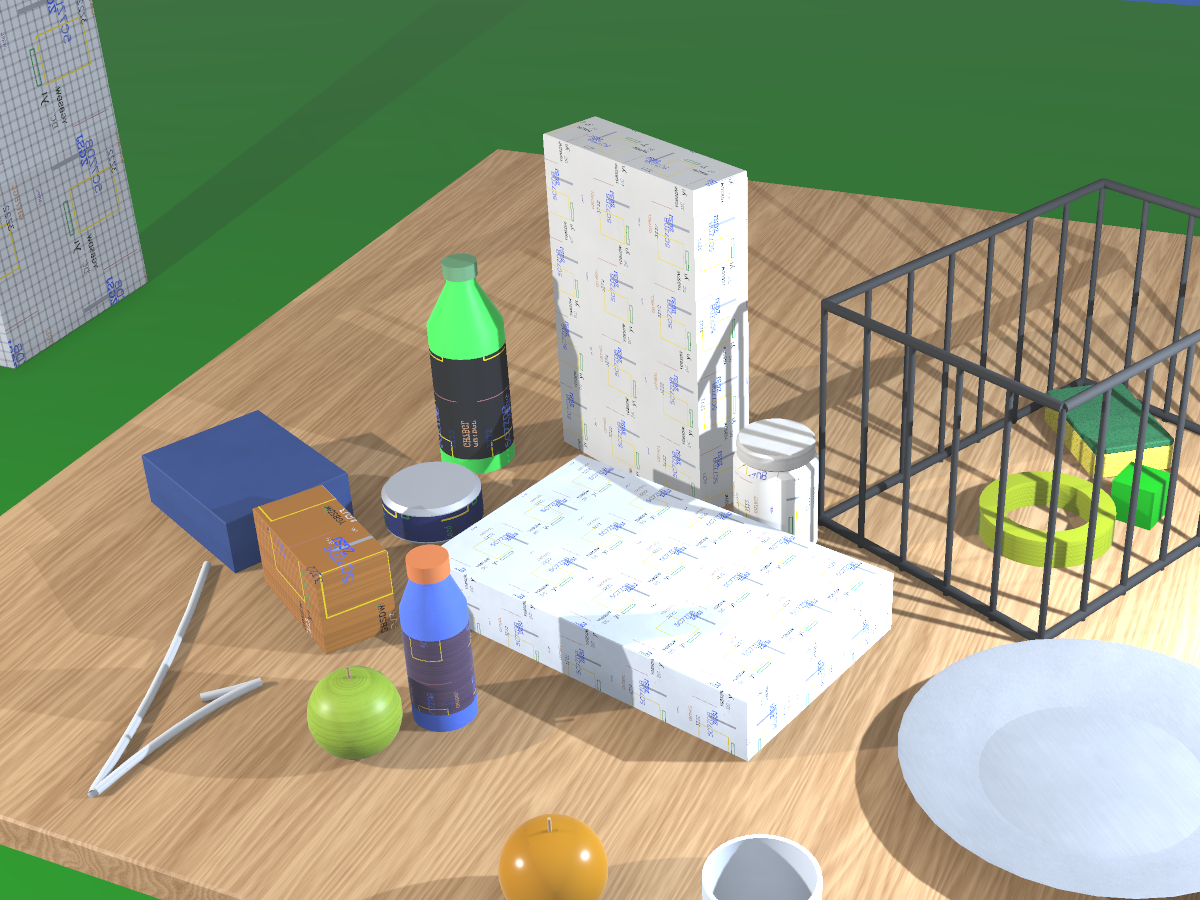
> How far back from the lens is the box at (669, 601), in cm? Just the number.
129
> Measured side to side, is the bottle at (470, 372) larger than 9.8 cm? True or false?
False
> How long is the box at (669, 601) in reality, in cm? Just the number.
32
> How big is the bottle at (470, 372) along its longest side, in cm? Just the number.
20
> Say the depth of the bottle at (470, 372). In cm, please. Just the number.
151
